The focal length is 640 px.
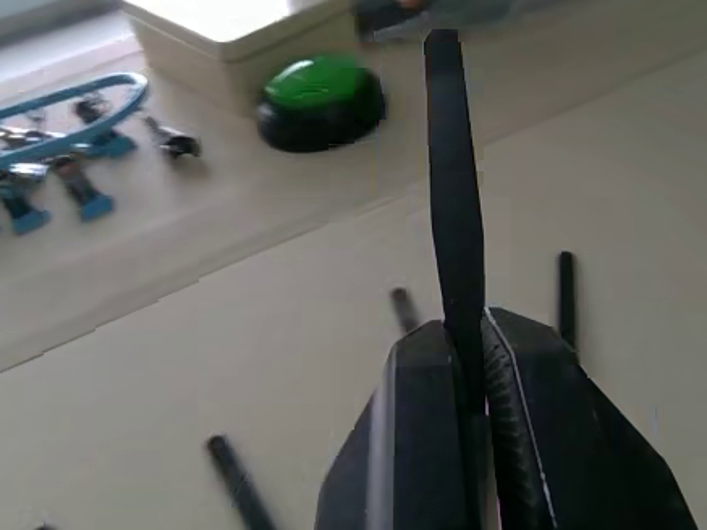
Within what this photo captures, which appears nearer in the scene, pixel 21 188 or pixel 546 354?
pixel 546 354

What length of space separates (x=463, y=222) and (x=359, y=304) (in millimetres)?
169

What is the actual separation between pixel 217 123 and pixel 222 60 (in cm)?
4.4

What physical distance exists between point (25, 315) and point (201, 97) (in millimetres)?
202

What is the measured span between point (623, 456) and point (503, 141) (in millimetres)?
293

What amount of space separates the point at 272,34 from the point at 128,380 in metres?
0.226

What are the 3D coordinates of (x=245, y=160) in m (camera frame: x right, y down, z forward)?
(-0.062, -0.060, 0.370)

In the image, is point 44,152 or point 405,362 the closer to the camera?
point 405,362

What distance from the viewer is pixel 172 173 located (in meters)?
0.374

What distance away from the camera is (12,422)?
0.831ft

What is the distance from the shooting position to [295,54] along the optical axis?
15.66 inches

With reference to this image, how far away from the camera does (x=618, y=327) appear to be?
23.3 cm

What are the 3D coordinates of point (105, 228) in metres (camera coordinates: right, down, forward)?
(-0.130, -0.019, 0.345)

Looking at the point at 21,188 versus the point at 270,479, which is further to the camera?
the point at 21,188

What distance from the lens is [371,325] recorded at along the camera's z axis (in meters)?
0.255

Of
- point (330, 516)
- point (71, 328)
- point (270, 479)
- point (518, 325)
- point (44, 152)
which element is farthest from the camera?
point (44, 152)

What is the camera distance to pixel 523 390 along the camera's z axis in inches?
2.76

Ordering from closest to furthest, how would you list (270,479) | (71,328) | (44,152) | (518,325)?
(518,325) < (270,479) < (71,328) < (44,152)

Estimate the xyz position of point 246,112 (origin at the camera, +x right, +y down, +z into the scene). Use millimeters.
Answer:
(-66, -95, 404)

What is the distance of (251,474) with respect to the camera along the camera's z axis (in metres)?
0.213

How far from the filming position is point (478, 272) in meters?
0.094

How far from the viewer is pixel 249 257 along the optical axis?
30.2 centimetres

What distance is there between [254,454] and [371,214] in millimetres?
134
